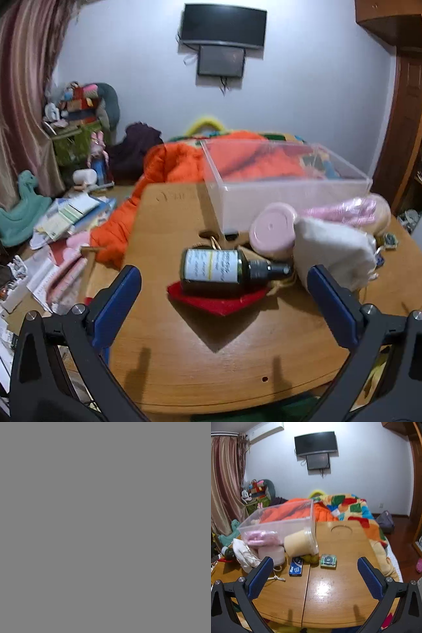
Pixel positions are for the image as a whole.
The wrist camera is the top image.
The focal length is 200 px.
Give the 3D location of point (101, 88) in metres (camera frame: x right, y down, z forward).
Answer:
(-1.000, -1.085, 1.344)

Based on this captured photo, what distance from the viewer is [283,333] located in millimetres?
150

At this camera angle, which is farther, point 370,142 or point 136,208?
point 370,142

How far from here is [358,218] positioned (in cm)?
15.8

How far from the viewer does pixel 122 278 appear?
92 millimetres

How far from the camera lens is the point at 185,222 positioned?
274mm

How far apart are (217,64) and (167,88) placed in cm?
50.0

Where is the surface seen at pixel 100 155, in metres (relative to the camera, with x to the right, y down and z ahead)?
(-0.623, -0.307, 0.963)

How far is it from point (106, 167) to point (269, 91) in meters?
1.532

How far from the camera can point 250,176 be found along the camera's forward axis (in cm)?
38.2

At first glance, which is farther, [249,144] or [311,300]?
[249,144]

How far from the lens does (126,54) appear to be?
129.3 cm

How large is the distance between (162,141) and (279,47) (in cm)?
141.4

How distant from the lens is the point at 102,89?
1.349 meters

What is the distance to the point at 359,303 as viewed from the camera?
6.1 cm

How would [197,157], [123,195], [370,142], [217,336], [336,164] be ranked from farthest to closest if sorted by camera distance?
[370,142] → [123,195] → [197,157] → [336,164] → [217,336]

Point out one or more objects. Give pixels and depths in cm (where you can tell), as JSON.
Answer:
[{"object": "dark glass spray bottle", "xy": [224, 271]}, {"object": "clear plastic bin", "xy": [276, 192]}, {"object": "pink-lidded jar", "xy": [273, 232], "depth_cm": 19.8}, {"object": "white drawstring pouch", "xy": [332, 253], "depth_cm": 14.4}]

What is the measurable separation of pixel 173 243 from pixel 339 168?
1.056 ft
